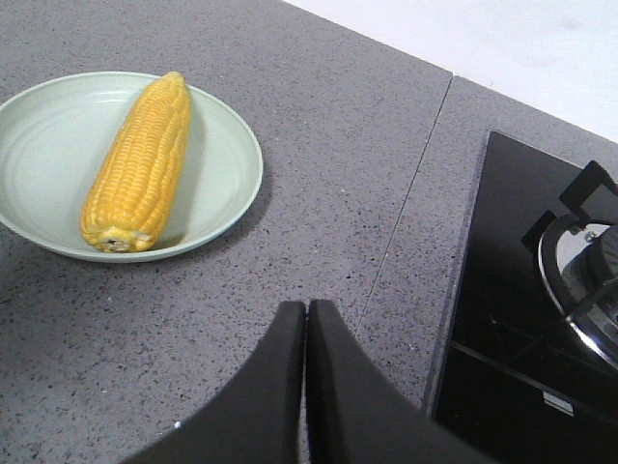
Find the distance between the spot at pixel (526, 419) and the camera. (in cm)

Approximately 31.1 centimeters.

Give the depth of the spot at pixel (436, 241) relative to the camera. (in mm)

Approximately 407 millimeters.

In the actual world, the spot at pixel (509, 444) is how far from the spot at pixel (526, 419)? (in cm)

Approximately 2.4 centimeters.

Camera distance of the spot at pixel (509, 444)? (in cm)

Approximately 29.6 centimeters.

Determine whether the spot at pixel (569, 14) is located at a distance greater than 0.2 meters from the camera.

Yes.

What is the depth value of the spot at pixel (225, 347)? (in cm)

Approximately 29.7 centimeters.

